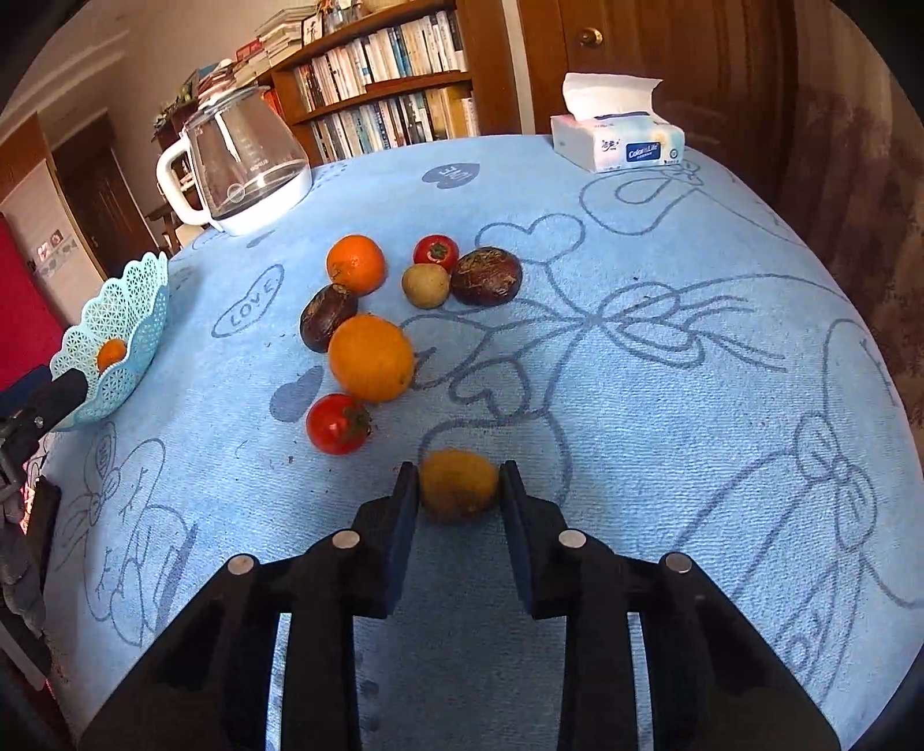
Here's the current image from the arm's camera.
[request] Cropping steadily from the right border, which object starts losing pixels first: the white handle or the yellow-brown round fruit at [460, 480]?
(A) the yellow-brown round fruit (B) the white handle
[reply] (A) the yellow-brown round fruit
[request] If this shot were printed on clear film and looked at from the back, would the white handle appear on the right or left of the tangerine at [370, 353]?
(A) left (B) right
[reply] (B) right
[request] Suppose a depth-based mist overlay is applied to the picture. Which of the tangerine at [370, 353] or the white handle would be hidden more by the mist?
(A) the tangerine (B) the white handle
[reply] (B) the white handle
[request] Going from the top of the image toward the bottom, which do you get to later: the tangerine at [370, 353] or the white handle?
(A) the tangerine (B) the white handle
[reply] (A) the tangerine
